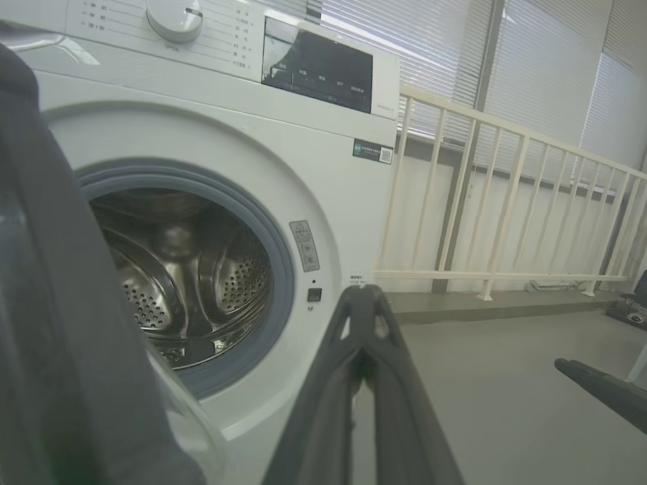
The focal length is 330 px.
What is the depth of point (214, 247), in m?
0.772
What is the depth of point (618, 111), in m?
2.172
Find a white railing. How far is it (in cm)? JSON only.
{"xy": [567, 260], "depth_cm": 219.3}
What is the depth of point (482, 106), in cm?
172.9
